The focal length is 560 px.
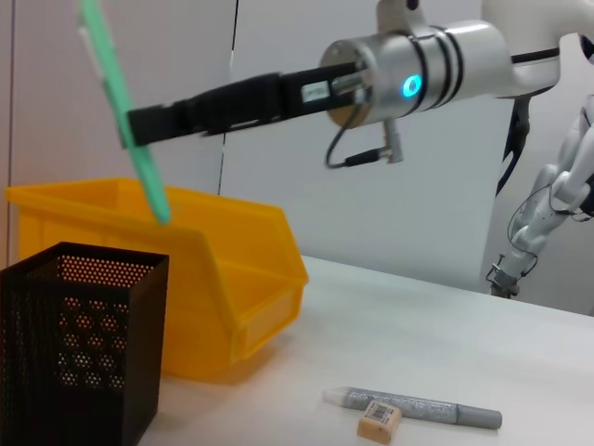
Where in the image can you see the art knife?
(148, 175)

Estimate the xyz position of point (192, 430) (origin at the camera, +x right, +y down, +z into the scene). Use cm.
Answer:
(-6.4, 13.5, 37.3)

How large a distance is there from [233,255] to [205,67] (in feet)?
1.143

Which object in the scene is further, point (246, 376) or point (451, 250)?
point (451, 250)

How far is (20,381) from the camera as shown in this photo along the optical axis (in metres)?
0.312

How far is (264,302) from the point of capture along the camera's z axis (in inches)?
17.42

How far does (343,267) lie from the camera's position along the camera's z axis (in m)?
0.797

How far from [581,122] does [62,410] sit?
1.984 m

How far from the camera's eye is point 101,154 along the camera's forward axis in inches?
23.78

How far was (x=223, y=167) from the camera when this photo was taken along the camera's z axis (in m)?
0.865

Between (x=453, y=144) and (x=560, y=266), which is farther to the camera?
(x=560, y=266)

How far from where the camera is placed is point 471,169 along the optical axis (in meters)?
0.771

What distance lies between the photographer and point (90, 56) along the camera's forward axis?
561mm

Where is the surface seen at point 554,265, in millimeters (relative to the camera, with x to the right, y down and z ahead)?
(1044, 160, 2262)

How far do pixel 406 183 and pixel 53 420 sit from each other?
23.15 inches

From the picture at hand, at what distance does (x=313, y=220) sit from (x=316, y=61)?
8.98 inches

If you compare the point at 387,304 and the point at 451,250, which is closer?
the point at 387,304

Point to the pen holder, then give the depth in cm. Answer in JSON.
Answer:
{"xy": [79, 345], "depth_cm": 30.6}

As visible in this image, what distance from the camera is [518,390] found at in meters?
0.488
